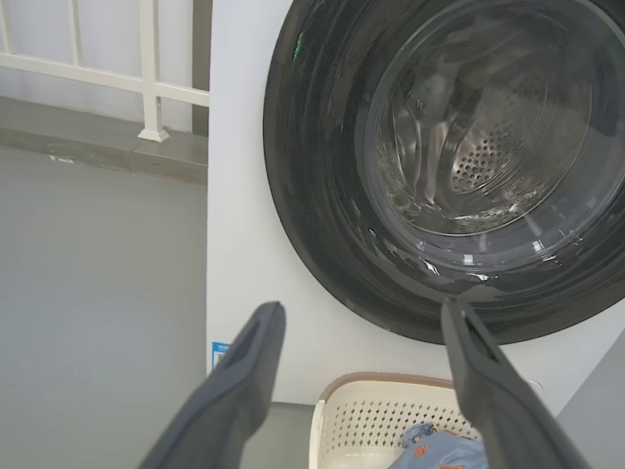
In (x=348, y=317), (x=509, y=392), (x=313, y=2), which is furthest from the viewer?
(x=348, y=317)

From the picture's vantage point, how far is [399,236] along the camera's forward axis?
0.463 m

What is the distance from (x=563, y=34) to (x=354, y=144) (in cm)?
22.7

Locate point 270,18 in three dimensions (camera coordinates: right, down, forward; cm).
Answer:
(-3.5, -18.4, 35.1)

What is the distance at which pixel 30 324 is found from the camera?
712 mm

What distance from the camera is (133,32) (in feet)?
3.654

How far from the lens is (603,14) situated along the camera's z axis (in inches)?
12.95

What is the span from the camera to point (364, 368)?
571 mm

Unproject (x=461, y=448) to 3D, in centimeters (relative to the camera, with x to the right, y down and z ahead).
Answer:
(19.4, 28.3, 49.5)

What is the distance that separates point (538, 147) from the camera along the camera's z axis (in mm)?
429

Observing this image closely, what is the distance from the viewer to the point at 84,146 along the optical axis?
45.91 inches

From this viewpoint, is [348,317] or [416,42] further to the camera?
[348,317]

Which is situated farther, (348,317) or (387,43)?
(348,317)

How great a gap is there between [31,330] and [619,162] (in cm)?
87.7

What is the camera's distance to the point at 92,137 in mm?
1194

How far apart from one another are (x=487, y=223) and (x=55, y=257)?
82.4 centimetres

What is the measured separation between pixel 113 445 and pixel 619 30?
2.480ft

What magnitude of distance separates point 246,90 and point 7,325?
603mm

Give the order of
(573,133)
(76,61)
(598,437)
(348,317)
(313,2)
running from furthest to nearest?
(76,61)
(598,437)
(348,317)
(573,133)
(313,2)

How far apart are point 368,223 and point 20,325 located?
2.021 feet

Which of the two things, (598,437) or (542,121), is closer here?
(542,121)

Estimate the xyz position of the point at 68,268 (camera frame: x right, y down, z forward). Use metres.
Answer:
(-0.468, 0.067, 0.842)

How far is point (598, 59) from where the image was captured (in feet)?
1.166
